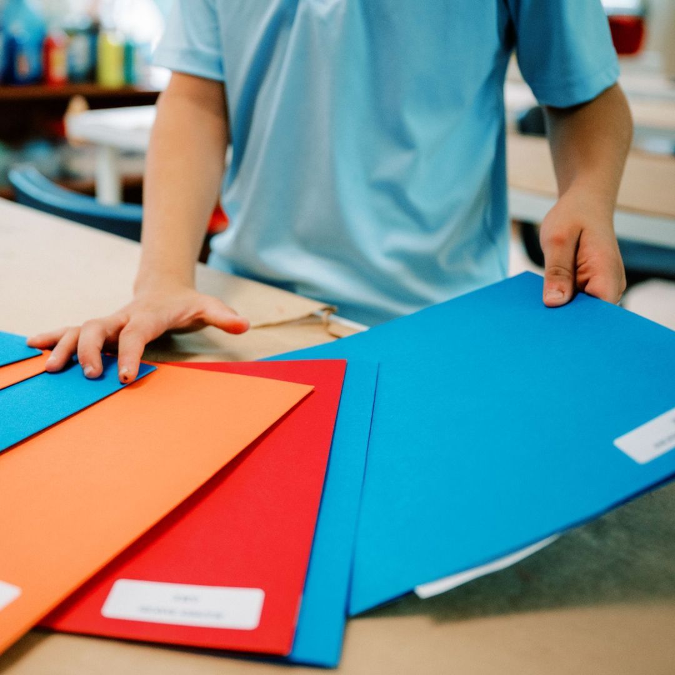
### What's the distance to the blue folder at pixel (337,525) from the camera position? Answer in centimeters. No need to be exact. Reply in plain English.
I'd estimate 56 cm.

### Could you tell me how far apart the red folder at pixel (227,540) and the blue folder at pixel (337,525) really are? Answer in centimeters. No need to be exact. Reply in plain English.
~6 cm

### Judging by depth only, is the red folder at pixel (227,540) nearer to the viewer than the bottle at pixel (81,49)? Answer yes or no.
Yes.

